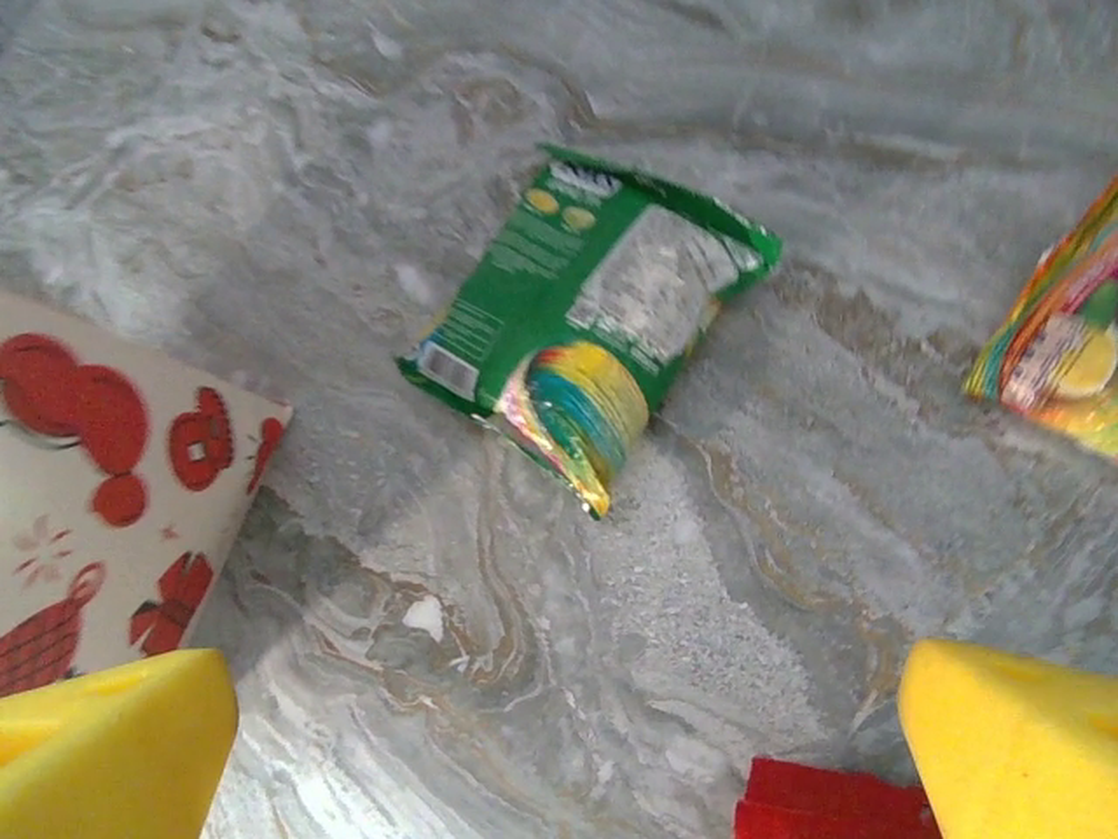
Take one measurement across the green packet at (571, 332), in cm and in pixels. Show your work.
Real size ≈ 14.2 cm
Edges: (503, 433), (674, 183)
Size in pixels = √((674 - 503)² + (433 - 183)²) = 303 px
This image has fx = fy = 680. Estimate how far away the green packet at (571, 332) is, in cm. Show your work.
Depth = focal length × real size / size in pixels = 680 × 14.2 / 303 = 31.9 cm
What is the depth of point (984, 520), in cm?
27.8
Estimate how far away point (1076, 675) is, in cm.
7.8
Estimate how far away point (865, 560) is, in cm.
28.4
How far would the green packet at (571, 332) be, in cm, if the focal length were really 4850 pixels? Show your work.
Depth = focal length × real size / size in pixels = 4850 × 14.2 / 303 = 227.3 cm
